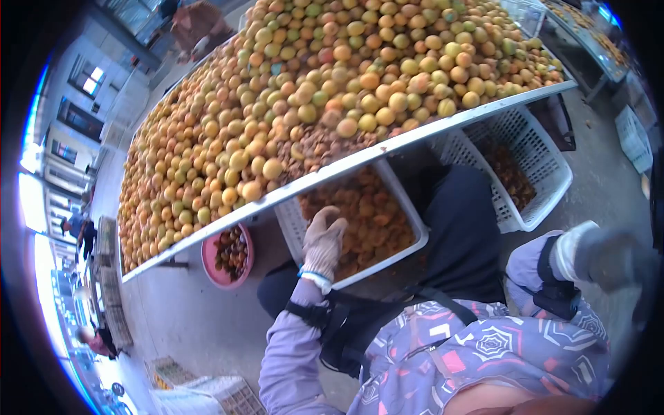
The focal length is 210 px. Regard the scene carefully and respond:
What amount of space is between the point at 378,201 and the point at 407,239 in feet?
0.52

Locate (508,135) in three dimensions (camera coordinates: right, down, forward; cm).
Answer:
(68.9, -27.3, 66.5)

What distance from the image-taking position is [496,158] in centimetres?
71.1

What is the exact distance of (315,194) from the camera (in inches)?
32.07

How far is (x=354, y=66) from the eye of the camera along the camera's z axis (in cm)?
45.6

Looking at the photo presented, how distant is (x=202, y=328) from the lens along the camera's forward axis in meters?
0.97

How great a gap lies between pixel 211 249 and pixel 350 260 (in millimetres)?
774

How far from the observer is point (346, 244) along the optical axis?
665 millimetres

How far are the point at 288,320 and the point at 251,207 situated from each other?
27.2 cm

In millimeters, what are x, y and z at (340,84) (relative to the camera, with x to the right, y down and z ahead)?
(-8, -266, 437)

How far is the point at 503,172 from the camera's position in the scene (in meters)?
0.71

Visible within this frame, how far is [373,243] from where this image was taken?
627 mm

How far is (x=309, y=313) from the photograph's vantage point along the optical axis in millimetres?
291

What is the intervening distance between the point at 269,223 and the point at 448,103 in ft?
2.53

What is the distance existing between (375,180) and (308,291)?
533 mm

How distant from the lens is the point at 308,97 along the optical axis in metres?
0.43

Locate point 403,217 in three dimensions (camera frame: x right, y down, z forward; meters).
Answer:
(0.190, 0.055, 0.670)
